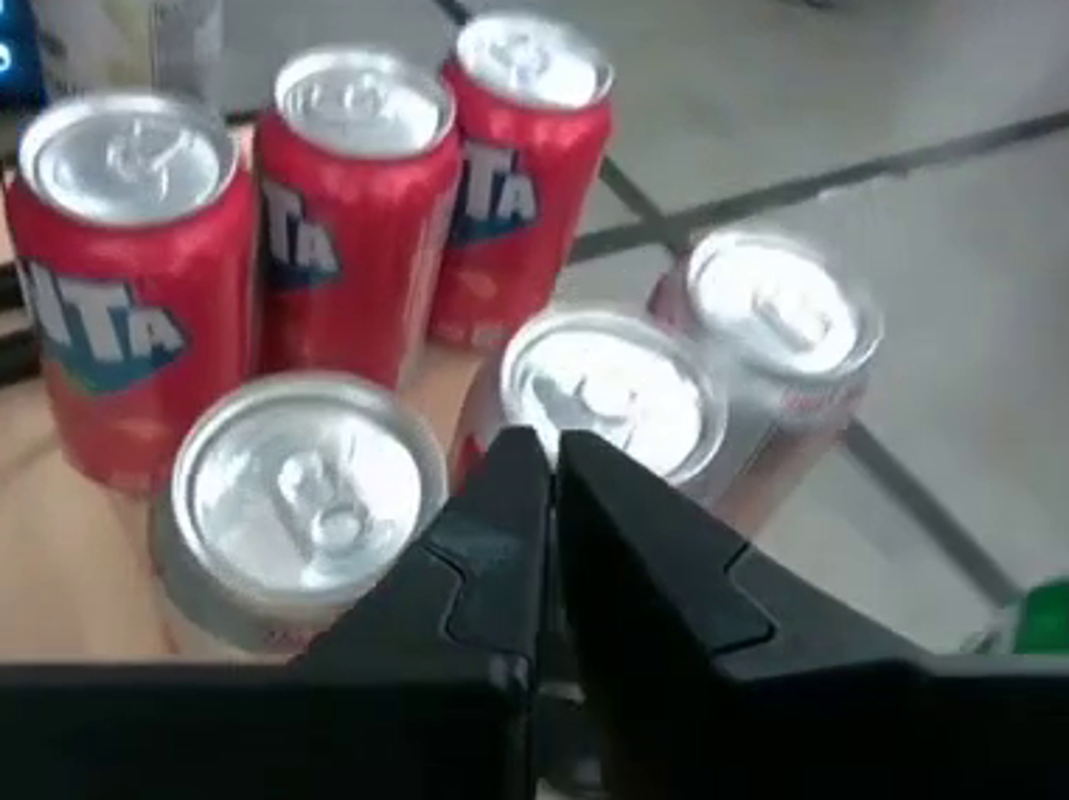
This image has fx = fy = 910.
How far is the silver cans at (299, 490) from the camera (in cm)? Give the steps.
Actual span ≈ 5.9 cm
Edges: (181, 609), (391, 399)
Span in pixels = √((391 - 181)² + (609 - 399)²) = 297 px
Depth = focal length · actual span / span in pixels = 910 · 5.9 / 297 = 18.1 cm
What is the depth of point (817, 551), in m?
1.54
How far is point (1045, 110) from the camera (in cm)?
277.5
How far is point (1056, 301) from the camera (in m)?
2.13
